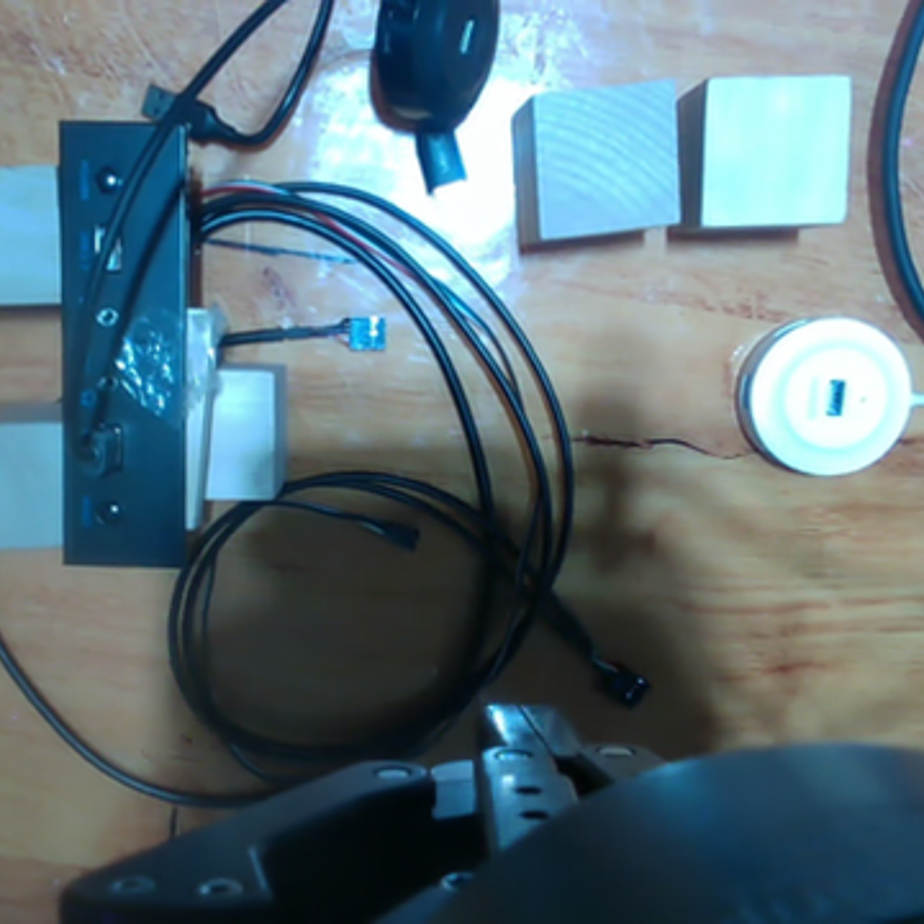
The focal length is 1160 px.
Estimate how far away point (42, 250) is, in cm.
41.2
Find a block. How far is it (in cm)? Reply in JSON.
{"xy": [596, 137], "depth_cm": 40.0}
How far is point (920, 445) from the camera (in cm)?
46.1
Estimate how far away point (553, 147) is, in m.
0.401
